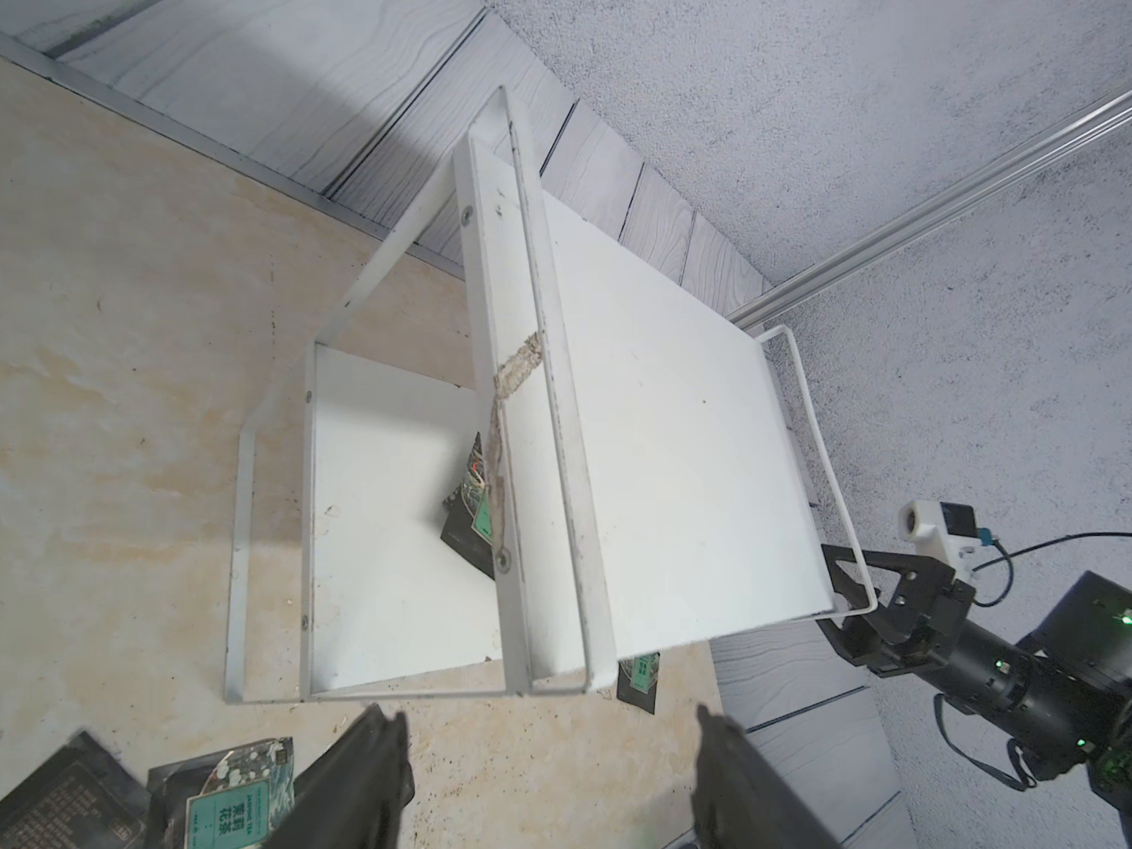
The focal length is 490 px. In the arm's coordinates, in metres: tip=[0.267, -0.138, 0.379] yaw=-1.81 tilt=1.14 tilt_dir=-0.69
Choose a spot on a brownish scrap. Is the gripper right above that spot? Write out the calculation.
Brownish scrap: pixel (517, 366)
Going straight down, the gripper lands at: (161, 733)
Gap right in the image ≈ 0.021 m
Gap up in the image ≈ 0.109 m
Image right, in the arm's axes = (cos(yaw), sin(yaw)) = (cos(-1.81), sin(-1.81)) = (-0.237, -0.972)
Image up, in the arm's axes = (-sin(yaw), cos(yaw)) = (0.972, -0.237)
Move = gap right × image right + gap up × image up = 0.021 × (-0.237, -0.972) + 0.109 × (0.972, -0.237) = (0.101, -0.046) m
Goal = tip + move = (0.267, -0.138) + (0.101, -0.046) = (0.368, -0.184) m
Length of the move = √(0.101² + (-0.046)²) = 0.111 m
Lined up (within 0.02 m)? 0.111 ≥ 0.02, so no
